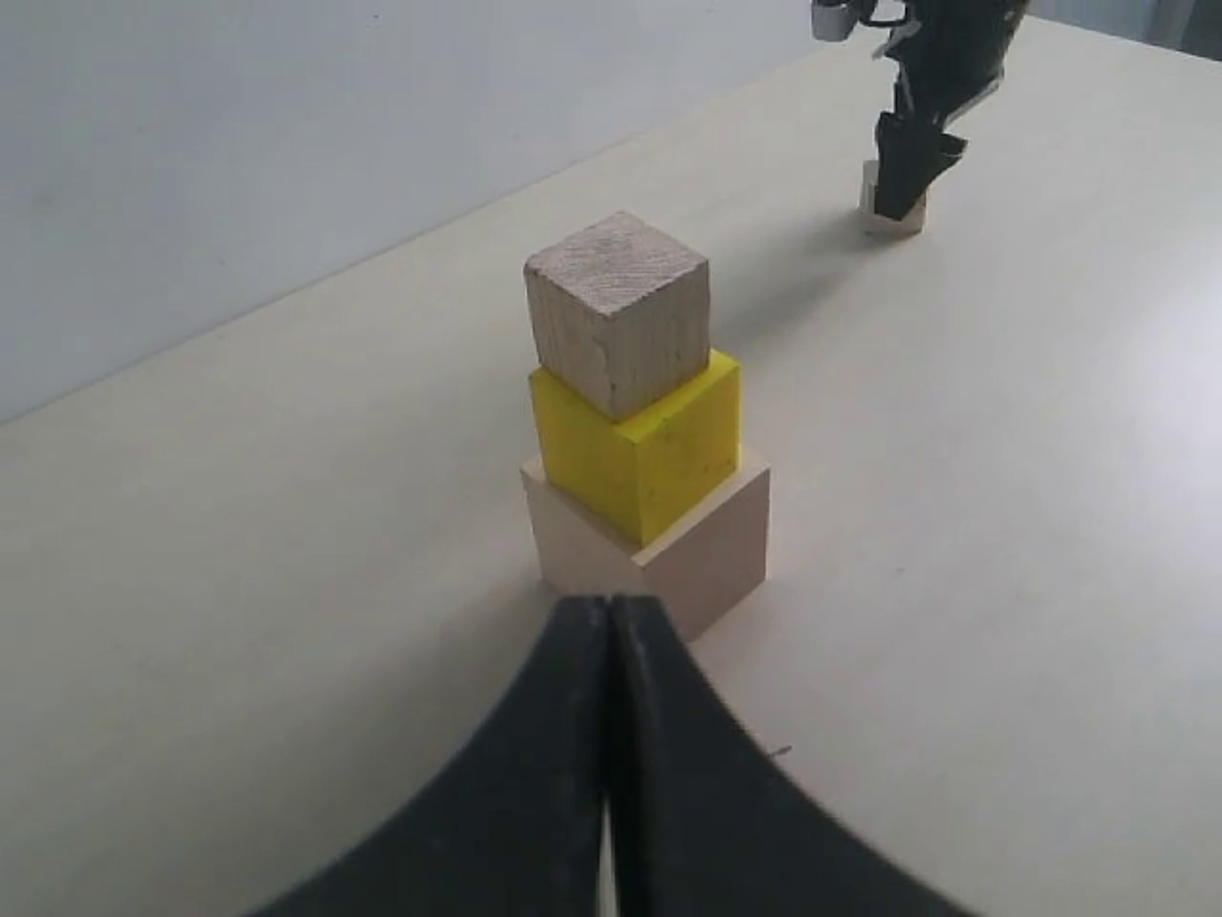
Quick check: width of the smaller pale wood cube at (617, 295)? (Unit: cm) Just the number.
7.4

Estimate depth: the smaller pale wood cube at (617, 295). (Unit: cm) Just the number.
32.1

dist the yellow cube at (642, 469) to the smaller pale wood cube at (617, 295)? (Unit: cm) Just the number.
6.9

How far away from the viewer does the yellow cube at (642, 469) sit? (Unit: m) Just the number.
0.351

